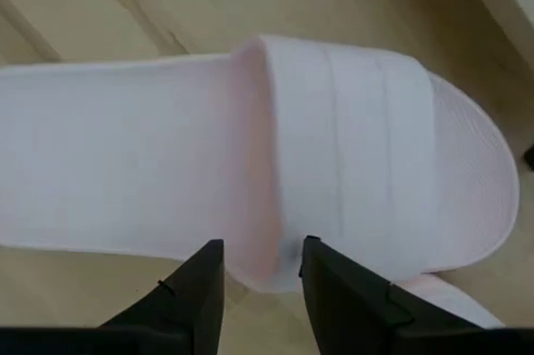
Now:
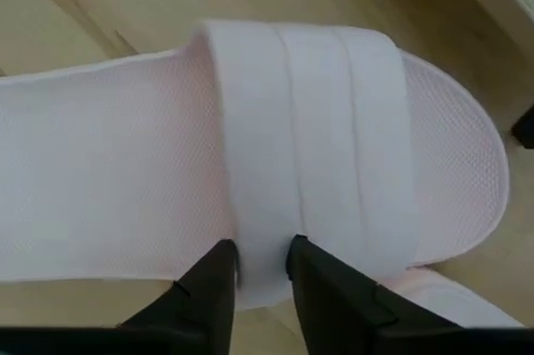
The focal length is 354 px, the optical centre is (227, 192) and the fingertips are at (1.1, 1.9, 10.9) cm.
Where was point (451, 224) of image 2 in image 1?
[461, 235]
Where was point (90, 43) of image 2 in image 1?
[145, 40]
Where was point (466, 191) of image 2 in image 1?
[478, 207]
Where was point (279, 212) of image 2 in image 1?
[321, 210]
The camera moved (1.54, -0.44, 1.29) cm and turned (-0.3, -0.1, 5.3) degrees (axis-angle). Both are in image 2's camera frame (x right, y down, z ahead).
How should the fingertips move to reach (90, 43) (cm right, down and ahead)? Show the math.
Same point in image 1: (145, 40)
Lens distortion: small
Corrected for the turn = (145, 40) rotated by (0.3, 0.1, -5.3) degrees = (132, 46)
Parallax in x = 132 - 90 = 42 px
Pixels from centre = 132 - 227 = -95 px
Depth = (focal length × move right - pixels from centre × move ahead) / parallax = (354 × 1.54 - (-95) × 1.29) / 42 = (545.16 - (-122.55)) / 42 = 667.71 / 42 = 15.9 cm
Right of the camera = (x - centre x) × depth / focal length = (90 - 227) × 15.9 / 354 = -6.2 cm
Down from the camera = (y - centre y) × depth / focal length = (43 - 192) × 15.9 / 354 = -6.7 cm
Offset = (right, down, depth) - fingertips = (-6.2, -6.7, 15.9) - (1.1, 1.9, 10.9) = (-7.3, -8.6, 5.0) cm
Between the fingers? no
